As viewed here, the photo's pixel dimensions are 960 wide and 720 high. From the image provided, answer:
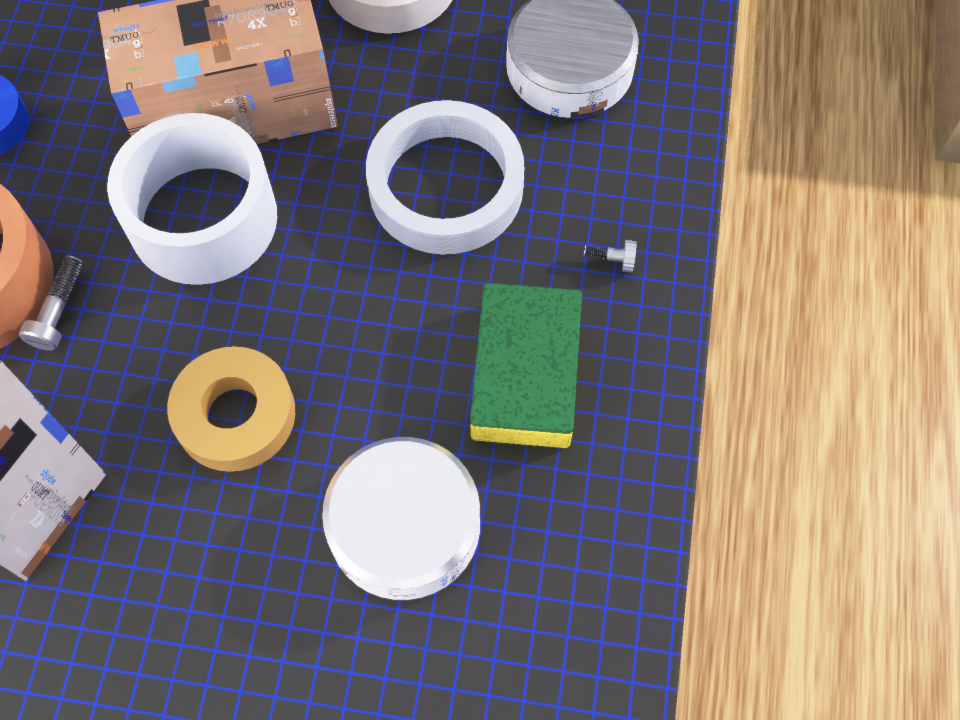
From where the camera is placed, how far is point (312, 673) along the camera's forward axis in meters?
0.63

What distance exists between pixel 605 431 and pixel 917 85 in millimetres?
1195

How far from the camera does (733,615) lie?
1.36 metres

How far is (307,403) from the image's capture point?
2.281ft

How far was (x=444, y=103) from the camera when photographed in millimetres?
752

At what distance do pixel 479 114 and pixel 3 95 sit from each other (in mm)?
308

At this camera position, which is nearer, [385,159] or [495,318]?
[495,318]

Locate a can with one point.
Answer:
[571, 55]

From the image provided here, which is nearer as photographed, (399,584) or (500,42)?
(399,584)

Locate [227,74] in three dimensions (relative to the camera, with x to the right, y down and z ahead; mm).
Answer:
(-150, -169, 699)

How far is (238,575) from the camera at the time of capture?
654 mm

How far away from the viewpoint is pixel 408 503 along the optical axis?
63.4 centimetres

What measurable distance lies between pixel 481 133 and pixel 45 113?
0.29m

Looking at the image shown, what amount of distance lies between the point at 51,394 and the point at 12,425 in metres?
0.14

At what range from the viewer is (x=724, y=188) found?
5.230 feet

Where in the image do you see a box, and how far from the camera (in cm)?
(220, 64), 69.5 cm

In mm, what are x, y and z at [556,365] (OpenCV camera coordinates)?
(44, 3, 672)

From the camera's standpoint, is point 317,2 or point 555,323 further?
point 317,2

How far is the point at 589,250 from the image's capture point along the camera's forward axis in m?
0.72
